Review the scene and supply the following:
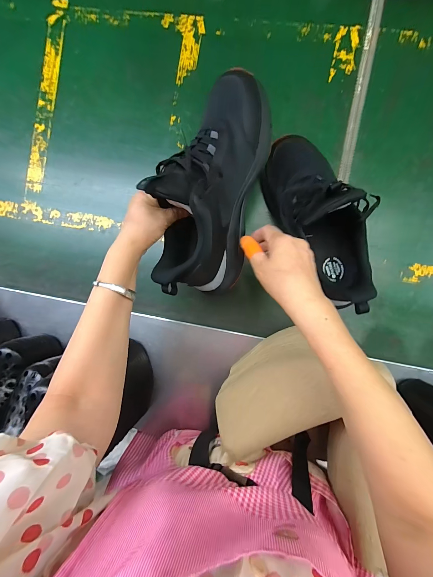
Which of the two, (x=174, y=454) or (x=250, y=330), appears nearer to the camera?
(x=174, y=454)

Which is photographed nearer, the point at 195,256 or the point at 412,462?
the point at 412,462

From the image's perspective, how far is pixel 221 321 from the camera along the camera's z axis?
53.1 centimetres

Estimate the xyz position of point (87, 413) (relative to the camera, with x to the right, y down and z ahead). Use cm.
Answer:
(-13.6, 13.2, 27.2)

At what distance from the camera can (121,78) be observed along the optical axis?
20.89 inches

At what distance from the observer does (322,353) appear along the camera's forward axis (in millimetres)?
258

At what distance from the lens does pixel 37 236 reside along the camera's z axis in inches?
21.99

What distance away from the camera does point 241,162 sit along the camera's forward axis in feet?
1.154

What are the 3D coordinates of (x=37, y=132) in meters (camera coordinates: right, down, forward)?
(-0.382, -0.331, 0.548)

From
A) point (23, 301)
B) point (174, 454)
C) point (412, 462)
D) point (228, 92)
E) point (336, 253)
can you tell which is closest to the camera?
point (412, 462)

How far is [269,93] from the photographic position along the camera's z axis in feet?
1.669

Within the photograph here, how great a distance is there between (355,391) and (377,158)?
0.459 metres

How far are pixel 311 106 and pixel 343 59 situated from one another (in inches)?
3.75

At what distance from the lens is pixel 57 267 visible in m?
0.556

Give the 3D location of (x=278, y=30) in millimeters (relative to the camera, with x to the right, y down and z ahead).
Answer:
(119, -497, 495)

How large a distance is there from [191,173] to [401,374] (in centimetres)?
49.4

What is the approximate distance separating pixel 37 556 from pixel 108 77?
716 mm

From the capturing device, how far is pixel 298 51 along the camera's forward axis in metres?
0.495

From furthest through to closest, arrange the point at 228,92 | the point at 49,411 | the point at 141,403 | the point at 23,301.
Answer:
the point at 23,301
the point at 141,403
the point at 228,92
the point at 49,411

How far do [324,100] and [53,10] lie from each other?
1.958ft

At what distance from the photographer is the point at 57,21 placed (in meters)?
0.537
